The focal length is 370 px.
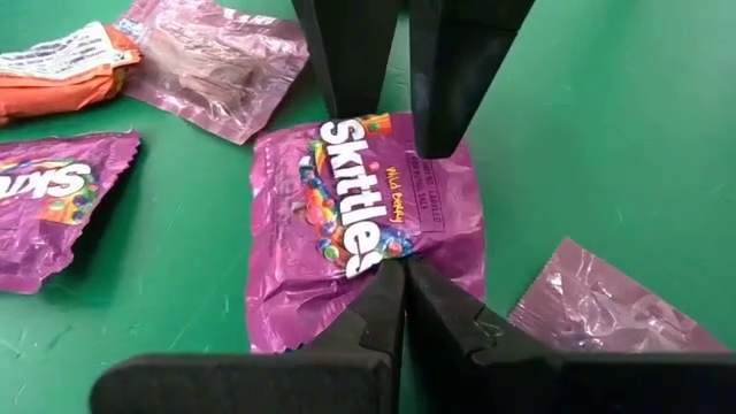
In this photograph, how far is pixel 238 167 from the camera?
0.131m

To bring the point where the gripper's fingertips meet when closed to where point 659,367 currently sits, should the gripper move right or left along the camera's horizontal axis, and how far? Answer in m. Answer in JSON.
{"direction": "right", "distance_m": 0.017}

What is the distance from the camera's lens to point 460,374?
0.061 meters

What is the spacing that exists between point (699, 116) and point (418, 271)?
0.111 metres

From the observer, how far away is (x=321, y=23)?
0.115m

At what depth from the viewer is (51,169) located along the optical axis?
0.121 metres

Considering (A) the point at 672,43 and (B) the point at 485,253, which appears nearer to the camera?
(B) the point at 485,253

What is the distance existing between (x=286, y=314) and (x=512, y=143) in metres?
0.089

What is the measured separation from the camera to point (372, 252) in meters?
0.099

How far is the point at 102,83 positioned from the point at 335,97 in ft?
0.296

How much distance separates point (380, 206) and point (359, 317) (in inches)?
1.57

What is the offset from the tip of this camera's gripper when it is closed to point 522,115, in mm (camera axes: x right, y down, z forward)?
(42, -52, 19)

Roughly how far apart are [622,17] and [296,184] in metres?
0.143

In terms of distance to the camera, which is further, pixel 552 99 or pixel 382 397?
pixel 552 99

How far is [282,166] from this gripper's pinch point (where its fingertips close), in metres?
0.049

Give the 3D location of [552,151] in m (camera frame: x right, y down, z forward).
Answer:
(0.059, -0.019, 0.121)

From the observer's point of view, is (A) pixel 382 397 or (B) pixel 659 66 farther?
(B) pixel 659 66

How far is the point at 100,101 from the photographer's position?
14.6 centimetres

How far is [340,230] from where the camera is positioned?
102mm

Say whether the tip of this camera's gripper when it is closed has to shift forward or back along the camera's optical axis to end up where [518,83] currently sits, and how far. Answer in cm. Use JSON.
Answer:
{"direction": "forward", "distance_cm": 2.5}

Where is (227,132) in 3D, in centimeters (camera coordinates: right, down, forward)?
(-5.1, -2.8, 13.2)

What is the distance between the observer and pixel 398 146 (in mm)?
110

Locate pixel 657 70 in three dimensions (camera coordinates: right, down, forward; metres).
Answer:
(0.102, -0.050, 0.132)

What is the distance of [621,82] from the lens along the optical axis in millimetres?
131

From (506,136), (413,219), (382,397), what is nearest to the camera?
(382,397)

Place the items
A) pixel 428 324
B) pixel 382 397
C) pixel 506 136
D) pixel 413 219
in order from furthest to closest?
1. pixel 506 136
2. pixel 413 219
3. pixel 428 324
4. pixel 382 397

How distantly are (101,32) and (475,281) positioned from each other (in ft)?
0.557
